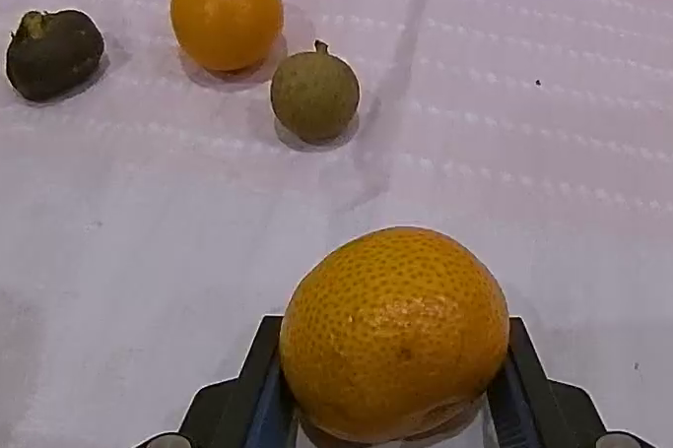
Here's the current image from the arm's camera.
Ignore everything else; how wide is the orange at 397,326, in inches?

1.5in

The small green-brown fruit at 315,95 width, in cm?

2.5cm

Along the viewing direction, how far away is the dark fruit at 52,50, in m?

0.166m

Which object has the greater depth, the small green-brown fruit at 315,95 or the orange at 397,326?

The small green-brown fruit

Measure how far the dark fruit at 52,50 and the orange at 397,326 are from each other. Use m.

0.145m

